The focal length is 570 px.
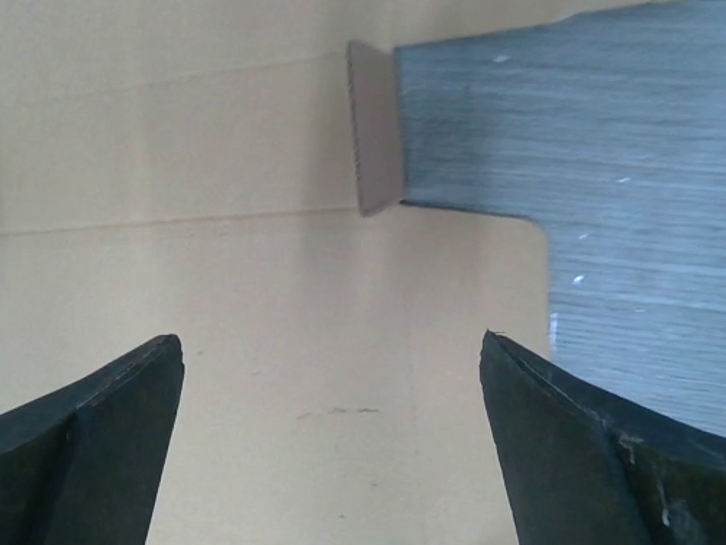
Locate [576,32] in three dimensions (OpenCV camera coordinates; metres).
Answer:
(0.077, -0.086, 0.208)

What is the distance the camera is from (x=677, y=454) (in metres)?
0.072

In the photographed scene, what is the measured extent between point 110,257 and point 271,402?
4.23 inches

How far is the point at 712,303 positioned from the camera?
22.4 cm

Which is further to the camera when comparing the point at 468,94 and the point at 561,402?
the point at 468,94

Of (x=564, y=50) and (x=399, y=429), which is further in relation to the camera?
(x=399, y=429)

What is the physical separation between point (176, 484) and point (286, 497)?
6.5 cm

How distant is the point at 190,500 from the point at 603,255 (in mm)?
245

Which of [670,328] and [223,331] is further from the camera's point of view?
[223,331]

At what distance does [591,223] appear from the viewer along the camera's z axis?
22.5 centimetres

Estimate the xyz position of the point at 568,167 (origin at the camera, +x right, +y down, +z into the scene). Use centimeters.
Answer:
(7.8, -4.0, 22.1)

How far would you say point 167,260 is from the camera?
27.0cm

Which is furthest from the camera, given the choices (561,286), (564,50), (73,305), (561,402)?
(73,305)

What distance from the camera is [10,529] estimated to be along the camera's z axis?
7.1 centimetres

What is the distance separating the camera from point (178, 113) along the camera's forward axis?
248 mm

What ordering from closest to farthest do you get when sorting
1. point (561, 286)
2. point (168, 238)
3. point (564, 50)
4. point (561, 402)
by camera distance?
point (561, 402), point (564, 50), point (561, 286), point (168, 238)

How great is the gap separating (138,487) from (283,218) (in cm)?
15.2

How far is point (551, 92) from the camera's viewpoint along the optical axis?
21.5 cm

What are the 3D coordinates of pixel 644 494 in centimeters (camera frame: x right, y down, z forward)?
(3.5, 2.8, 7.2)

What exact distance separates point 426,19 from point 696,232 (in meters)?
0.129

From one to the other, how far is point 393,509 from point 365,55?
0.211 m

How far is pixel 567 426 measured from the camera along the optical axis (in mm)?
95

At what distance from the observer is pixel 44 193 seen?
275 millimetres
